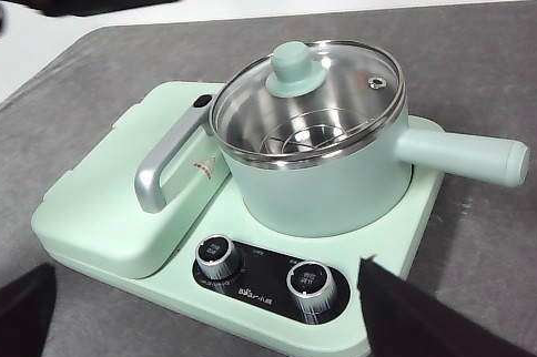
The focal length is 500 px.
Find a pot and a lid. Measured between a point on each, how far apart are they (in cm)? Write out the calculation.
Pot: pixel (320, 145), depth ~ 37.1 cm
Lid: pixel (312, 101), depth ~ 38.9 cm
Difference in the image plane ~ 3.5 cm
Depth difference = 38.9 - 37.1 = 1.8 cm
Distance = sqrt(difference in the image plane**2 + depth difference**2) = sqrt(3.5**2 + 1.8**2) = 3.9 cm
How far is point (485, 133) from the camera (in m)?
0.508
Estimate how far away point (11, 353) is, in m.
0.099
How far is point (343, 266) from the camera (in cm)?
38.1
